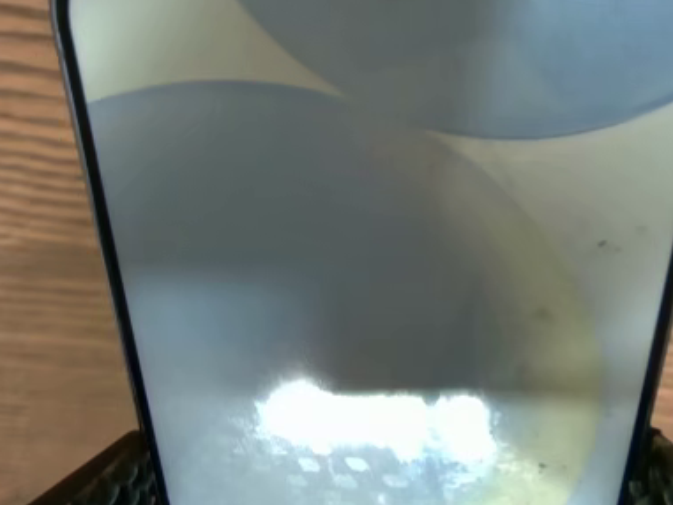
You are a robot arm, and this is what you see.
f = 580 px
**In this picture, how far from the camera is the point at (124, 299)?**
0.079m.

**So how far away from us is the point at (297, 223) in this picture?**
0.074m.

**Please report the distance between the lens and the point at (223, 322).**
0.079m.

**what depth is the point at (156, 161) at**
0.072m.

